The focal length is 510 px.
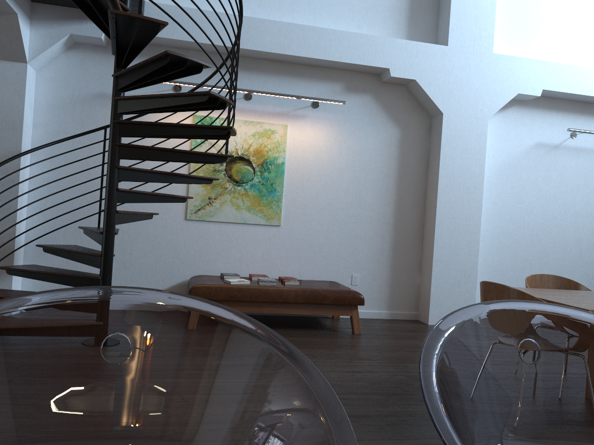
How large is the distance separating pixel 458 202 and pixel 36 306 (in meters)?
6.03

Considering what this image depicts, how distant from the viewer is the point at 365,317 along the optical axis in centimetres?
631

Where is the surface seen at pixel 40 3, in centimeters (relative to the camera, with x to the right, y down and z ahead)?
(-261, -224, 525)

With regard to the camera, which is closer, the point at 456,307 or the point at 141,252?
the point at 141,252

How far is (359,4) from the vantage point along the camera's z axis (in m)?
6.24

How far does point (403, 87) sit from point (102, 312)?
618 cm

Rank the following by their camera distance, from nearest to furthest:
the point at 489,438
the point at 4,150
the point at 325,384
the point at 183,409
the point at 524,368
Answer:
the point at 325,384
the point at 183,409
the point at 489,438
the point at 524,368
the point at 4,150

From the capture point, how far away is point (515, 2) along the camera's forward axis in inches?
262

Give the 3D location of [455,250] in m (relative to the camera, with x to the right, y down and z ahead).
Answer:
(1.92, 0.34, 6.22)

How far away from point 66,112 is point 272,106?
7.45 ft

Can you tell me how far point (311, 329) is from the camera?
5.40 m

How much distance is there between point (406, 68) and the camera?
239 inches

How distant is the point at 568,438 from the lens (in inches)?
31.3

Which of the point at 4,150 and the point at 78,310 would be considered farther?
the point at 4,150

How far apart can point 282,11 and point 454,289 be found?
3895 mm

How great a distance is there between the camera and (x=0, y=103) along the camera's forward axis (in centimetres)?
519

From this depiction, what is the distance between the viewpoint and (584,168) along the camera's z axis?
6.91 m

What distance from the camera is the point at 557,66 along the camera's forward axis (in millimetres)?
6467

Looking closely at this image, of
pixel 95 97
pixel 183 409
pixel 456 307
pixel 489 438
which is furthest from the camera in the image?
pixel 456 307

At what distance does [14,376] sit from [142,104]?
12.5ft

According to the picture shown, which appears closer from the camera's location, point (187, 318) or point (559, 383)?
point (187, 318)

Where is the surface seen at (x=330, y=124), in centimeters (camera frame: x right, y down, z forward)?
(41, -118, 620)

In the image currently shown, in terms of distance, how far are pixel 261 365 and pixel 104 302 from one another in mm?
227
